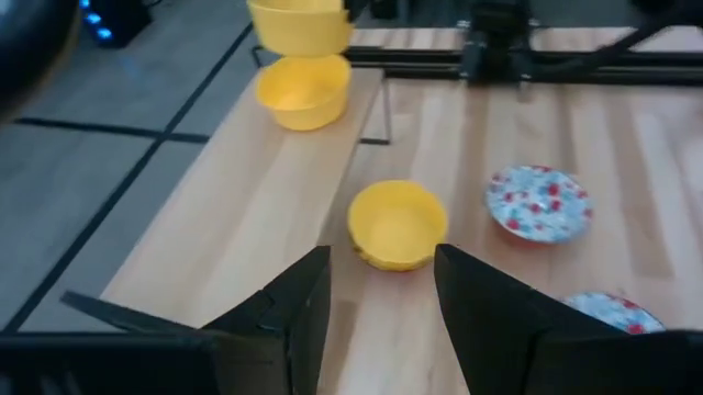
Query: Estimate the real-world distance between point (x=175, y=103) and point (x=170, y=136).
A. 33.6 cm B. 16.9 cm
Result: A. 33.6 cm
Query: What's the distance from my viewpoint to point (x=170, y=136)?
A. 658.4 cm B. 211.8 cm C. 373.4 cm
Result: B. 211.8 cm
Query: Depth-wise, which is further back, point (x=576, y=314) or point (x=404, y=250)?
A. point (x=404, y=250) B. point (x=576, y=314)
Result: A. point (x=404, y=250)
